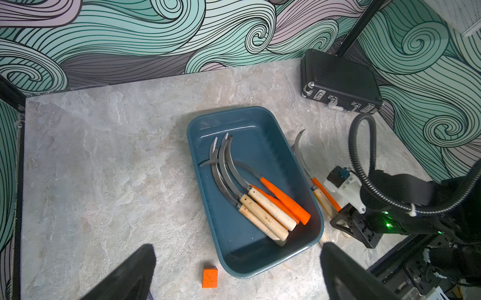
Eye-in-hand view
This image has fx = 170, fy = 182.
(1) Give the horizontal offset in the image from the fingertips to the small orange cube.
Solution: 5.3 cm to the left
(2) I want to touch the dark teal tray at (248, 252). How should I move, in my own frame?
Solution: 2.3 cm to the right, 27.8 cm down, 18.4 cm forward
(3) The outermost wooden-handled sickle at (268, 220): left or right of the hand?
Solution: right
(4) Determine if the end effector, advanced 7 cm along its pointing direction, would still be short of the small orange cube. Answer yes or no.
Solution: yes
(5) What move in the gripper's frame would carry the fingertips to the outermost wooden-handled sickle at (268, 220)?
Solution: 7.1 cm to the right, 22.8 cm down, 22.5 cm forward
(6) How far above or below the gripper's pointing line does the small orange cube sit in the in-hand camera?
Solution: 26.3 cm down
